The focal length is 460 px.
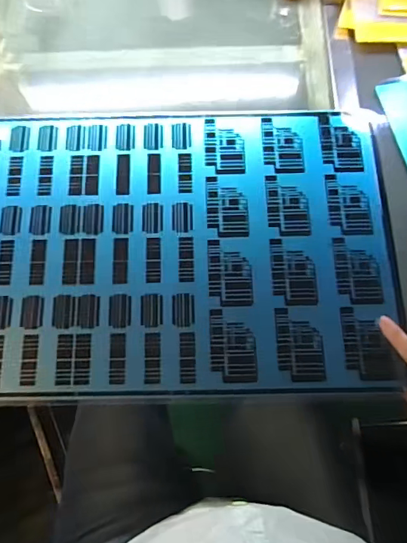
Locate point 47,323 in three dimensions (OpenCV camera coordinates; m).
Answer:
(-0.174, 0.058, 0.503)

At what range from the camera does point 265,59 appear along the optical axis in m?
0.62

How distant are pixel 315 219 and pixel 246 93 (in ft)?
0.64

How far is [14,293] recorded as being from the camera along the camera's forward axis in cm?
51.2

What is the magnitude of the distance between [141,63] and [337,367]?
46.4 centimetres

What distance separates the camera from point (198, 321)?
50.9 cm

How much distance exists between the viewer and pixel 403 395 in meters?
0.51

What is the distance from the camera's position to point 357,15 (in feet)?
2.05

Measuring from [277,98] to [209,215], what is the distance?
0.609 feet

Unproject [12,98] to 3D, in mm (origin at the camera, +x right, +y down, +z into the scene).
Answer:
(-252, -228, 591)

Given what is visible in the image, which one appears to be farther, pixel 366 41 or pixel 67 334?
pixel 366 41

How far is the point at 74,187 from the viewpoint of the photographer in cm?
55.1

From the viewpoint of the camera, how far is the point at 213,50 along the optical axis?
0.62 meters

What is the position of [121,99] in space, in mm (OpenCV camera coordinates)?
(-109, -228, 599)

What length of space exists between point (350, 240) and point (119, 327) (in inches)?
11.16

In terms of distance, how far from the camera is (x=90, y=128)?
0.57 meters

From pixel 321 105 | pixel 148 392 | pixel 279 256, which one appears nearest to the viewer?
pixel 148 392

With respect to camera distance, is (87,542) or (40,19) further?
(40,19)

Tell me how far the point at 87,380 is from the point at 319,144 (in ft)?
1.30

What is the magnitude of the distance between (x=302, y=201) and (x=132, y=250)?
8.37 inches

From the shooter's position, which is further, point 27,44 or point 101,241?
point 27,44

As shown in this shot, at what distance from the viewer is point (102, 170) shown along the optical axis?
55.8cm

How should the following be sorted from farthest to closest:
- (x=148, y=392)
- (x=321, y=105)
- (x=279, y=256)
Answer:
(x=321, y=105) > (x=279, y=256) > (x=148, y=392)
